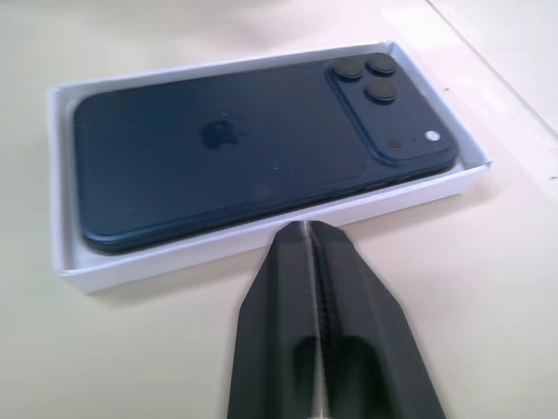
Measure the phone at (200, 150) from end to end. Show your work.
Actual span ≈ 15.8 cm
Edge pixels: (77, 181), (422, 96)
Apparent span = √((422 - 77)² + (181 - 96)²) = 355 px
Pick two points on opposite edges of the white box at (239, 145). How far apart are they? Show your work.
Actual span ≈ 18.6 cm
Edge pixels: (50, 195), (438, 94)
Apparent span = √((438 - 50)² + (195 - 94)²) = 401 px
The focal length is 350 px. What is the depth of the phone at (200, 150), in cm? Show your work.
Depth = focal length × actual span / apparent span = 350 × 15.8 / 355 = 15.6 cm
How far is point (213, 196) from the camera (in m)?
0.125
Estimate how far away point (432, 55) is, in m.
0.238
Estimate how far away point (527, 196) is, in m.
0.180
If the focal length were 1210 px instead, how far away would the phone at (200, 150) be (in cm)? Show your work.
Depth = focal length × actual span / apparent span = 1210 × 15.8 / 355 = 53.9 cm
